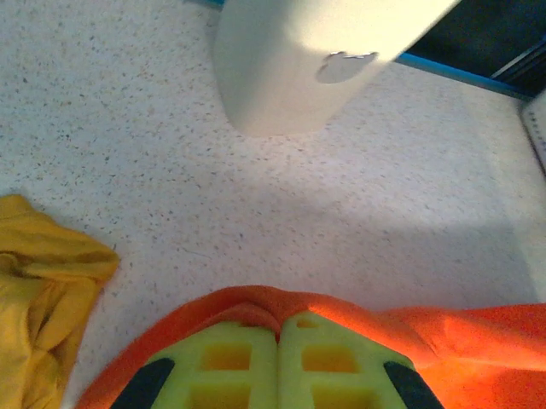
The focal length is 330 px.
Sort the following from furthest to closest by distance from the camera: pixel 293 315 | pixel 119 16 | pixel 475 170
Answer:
1. pixel 475 170
2. pixel 119 16
3. pixel 293 315

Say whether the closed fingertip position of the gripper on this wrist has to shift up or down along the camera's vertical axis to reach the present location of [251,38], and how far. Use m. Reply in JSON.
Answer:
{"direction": "up", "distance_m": 0.164}

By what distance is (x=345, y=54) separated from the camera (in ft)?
0.806

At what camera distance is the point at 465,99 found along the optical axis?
0.509 meters

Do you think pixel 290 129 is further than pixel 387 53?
Yes

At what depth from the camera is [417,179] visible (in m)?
0.422

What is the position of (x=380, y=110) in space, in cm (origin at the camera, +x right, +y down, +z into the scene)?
(14.2, -12.3, 43.4)

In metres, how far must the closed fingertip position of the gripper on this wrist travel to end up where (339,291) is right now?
0.257

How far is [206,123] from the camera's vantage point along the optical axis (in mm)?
337

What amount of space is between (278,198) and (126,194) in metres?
0.144

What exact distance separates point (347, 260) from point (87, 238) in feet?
0.800

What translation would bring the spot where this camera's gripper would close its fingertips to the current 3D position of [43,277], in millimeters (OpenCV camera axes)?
(-161, 17, 137)

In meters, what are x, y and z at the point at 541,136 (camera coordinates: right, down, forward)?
(0.423, -0.106, 0.518)

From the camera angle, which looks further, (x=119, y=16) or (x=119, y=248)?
(x=119, y=16)

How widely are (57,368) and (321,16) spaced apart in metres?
0.291

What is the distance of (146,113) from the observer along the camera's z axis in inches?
12.51

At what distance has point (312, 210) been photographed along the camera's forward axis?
1.156 ft

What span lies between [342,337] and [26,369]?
0.231 m

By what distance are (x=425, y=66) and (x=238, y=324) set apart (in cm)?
53.8

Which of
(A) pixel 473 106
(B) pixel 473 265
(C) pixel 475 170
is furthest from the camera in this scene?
(A) pixel 473 106

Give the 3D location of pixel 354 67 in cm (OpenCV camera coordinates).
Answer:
(6.6, -11.0, 26.6)

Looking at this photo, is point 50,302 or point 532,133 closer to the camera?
point 50,302

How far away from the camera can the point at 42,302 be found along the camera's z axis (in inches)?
8.99

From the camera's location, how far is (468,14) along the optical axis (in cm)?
44.3

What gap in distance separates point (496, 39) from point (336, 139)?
1.053 ft

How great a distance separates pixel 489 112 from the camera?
52.2cm

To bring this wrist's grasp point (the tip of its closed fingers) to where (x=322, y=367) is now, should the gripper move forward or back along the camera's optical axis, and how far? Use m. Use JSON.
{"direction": "back", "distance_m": 0.021}
